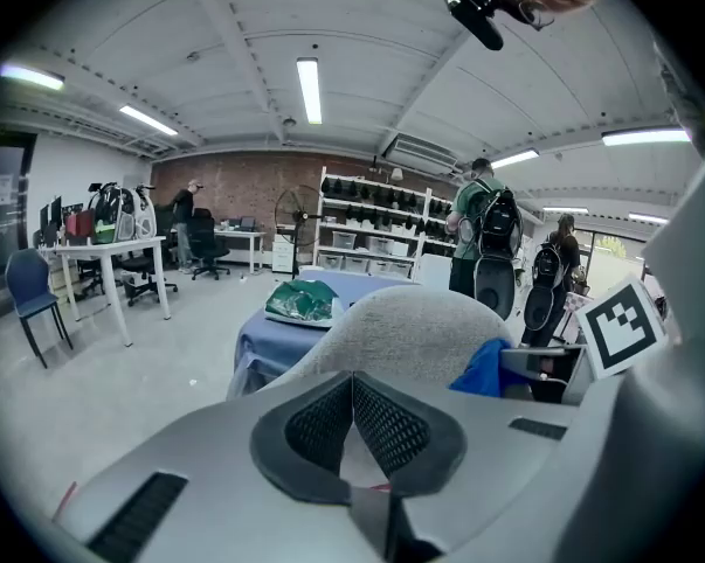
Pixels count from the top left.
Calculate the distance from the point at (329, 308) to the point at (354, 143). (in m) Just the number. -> 4.18
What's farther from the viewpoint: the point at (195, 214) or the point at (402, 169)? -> point at (402, 169)
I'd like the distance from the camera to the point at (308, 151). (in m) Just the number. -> 3.18
